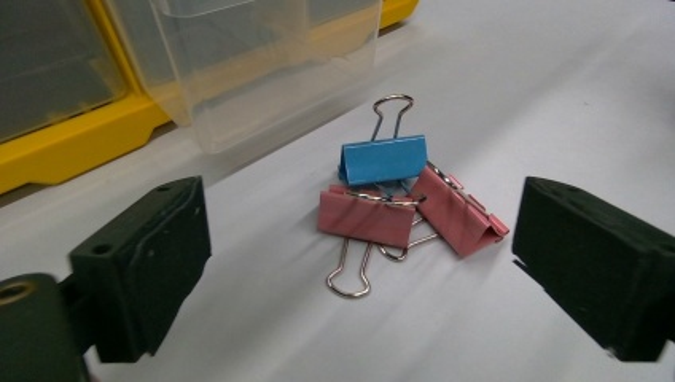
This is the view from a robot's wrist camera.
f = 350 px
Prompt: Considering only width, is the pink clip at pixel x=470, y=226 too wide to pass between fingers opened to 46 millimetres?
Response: no

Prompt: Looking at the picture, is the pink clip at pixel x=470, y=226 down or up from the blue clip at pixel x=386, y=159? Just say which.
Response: down

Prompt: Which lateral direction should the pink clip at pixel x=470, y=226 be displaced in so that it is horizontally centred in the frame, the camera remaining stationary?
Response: left

